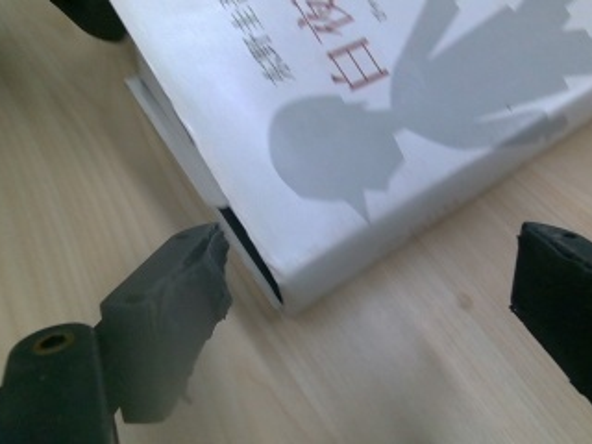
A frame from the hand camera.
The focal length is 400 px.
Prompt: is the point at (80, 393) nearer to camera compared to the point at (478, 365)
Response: yes

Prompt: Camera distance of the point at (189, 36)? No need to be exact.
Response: 13 centimetres

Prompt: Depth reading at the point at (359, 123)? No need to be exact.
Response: 13 centimetres

